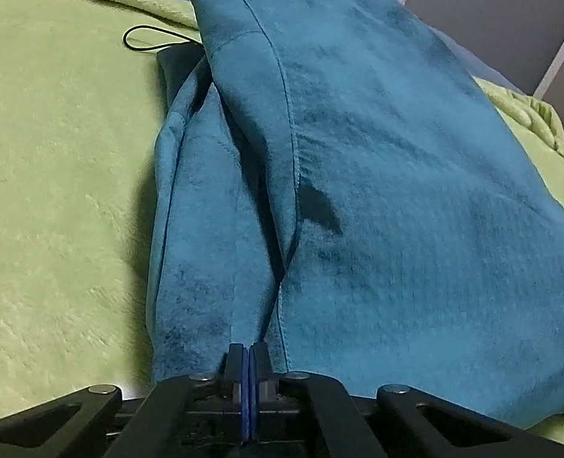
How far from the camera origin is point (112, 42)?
0.378 meters

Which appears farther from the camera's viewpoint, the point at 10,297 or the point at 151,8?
the point at 151,8

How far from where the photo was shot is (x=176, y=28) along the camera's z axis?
1.490 feet

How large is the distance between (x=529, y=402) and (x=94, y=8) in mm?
507

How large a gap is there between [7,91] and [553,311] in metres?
0.358

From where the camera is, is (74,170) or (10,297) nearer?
(10,297)

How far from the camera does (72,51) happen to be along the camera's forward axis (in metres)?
0.340

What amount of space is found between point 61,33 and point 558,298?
1.416ft

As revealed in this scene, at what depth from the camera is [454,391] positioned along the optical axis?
162 mm

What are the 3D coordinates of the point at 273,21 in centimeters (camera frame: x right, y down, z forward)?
(-0.4, -14.5, 29.8)

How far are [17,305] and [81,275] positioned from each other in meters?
0.035

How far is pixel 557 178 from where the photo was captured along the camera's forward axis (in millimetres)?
553

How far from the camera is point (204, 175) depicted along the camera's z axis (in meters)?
0.209

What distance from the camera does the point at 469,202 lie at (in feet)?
0.702

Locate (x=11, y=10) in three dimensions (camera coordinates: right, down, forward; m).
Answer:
(-0.266, -0.226, 0.366)

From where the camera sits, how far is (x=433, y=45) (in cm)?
36.2

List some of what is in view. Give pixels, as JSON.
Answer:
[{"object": "teal fleece garment", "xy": [364, 164]}]

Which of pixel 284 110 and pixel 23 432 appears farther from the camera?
pixel 284 110
